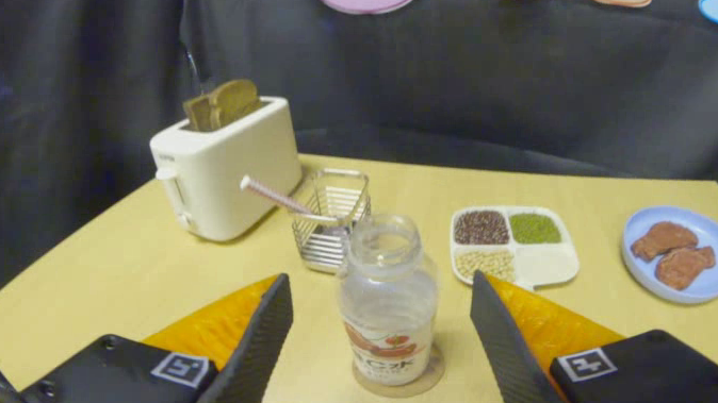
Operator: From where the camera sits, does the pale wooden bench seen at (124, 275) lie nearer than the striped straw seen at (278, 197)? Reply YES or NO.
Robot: NO
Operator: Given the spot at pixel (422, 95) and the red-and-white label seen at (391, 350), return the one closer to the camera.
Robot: The red-and-white label seen at (391, 350)
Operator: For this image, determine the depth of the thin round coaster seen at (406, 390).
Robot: About 27.4 centimetres
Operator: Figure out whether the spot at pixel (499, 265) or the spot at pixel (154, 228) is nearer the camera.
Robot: The spot at pixel (499, 265)
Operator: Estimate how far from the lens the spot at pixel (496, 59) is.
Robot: About 57.6 centimetres
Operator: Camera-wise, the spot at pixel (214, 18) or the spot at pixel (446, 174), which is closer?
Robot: The spot at pixel (446, 174)
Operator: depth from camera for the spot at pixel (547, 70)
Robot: About 54.4 centimetres
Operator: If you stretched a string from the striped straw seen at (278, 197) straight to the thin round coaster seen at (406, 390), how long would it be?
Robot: About 24.9 centimetres
